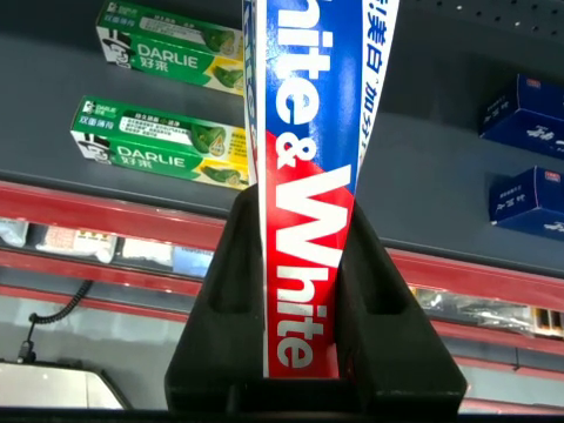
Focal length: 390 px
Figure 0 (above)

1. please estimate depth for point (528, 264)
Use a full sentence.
Looking through the camera, point (528, 264) is about 36.6 centimetres away.
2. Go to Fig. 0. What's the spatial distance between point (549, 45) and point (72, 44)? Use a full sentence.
The distance separating point (549, 45) and point (72, 44) is roughly 52.5 centimetres.
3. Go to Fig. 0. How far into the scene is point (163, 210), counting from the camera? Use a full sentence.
The camera's distance to point (163, 210) comes out to 31.9 centimetres.
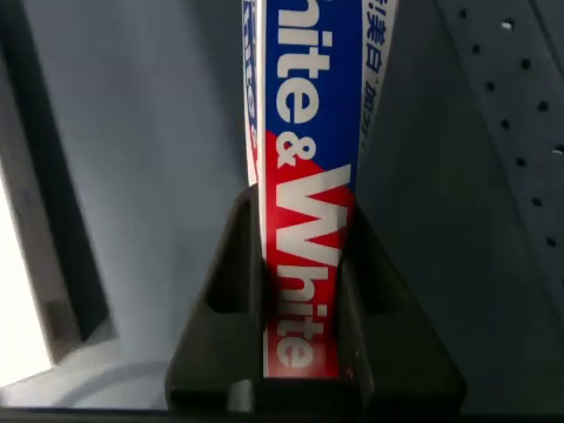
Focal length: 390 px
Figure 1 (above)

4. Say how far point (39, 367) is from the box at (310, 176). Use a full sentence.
Point (39, 367) and the box at (310, 176) are 10.4 centimetres apart.
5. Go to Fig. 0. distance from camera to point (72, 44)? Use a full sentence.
The camera sees point (72, 44) at a depth of 34.7 centimetres.
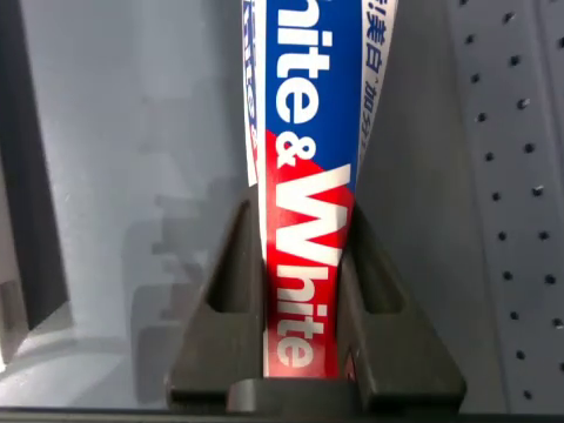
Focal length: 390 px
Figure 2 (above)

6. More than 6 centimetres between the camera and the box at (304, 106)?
Yes.
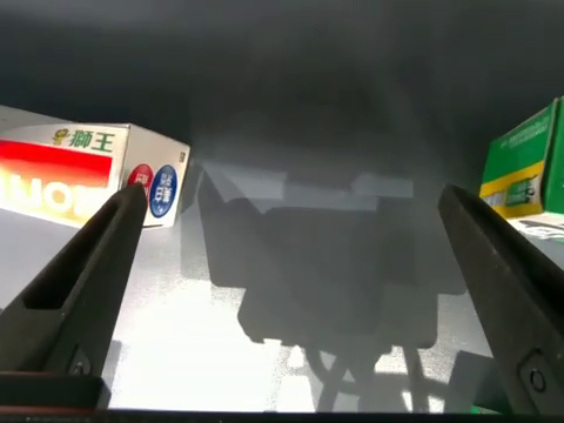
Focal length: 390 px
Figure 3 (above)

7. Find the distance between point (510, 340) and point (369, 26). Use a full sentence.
The segment joining point (510, 340) and point (369, 26) has a length of 13.7 centimetres.
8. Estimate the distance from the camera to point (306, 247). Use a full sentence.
From the look of it, point (306, 247) is 16.3 centimetres from the camera.
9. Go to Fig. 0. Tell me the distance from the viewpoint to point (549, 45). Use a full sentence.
The distance from the camera to point (549, 45) is 46.3 centimetres.
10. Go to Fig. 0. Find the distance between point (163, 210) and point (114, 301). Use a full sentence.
The distance of point (163, 210) from point (114, 301) is about 83.9 centimetres.
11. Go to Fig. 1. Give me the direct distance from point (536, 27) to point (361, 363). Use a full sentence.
From point (536, 27) to point (361, 363) it is 22.1 centimetres.
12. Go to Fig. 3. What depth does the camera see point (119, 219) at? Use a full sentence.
Point (119, 219) lies at roughly 9.8 centimetres from the camera.
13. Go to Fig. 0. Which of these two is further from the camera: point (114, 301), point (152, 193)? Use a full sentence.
Ranking point (114, 301) and point (152, 193) by depth, the farther comes out as point (114, 301).
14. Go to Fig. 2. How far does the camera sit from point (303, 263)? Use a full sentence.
From where the picture was taken, point (303, 263) is about 8.3 centimetres away.
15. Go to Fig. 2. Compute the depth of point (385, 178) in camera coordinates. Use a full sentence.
The depth at point (385, 178) is 22.6 centimetres.
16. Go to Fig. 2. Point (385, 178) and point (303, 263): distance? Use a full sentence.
As the crow flies, point (385, 178) to point (303, 263) is 15.6 centimetres.
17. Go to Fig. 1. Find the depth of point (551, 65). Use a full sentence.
The distance between the lens and point (551, 65) is 20.6 centimetres.
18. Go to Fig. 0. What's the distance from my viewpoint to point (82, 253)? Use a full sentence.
Point (82, 253) has a depth from the camera of 66.1 centimetres.
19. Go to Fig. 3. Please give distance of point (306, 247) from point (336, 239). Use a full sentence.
A straight line from point (306, 247) to point (336, 239) would be 1.3 centimetres long.
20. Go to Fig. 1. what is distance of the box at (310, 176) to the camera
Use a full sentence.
Seen from the camera, the box at (310, 176) lies at a depth of 8.0 centimetres.
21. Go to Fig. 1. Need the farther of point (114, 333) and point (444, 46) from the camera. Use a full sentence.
From the camera's viewpoint, the farther of point (114, 333) and point (444, 46) is point (444, 46).
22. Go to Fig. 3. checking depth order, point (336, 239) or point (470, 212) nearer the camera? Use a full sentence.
Looking at point (336, 239) and point (470, 212), the camera sits closer to point (470, 212).
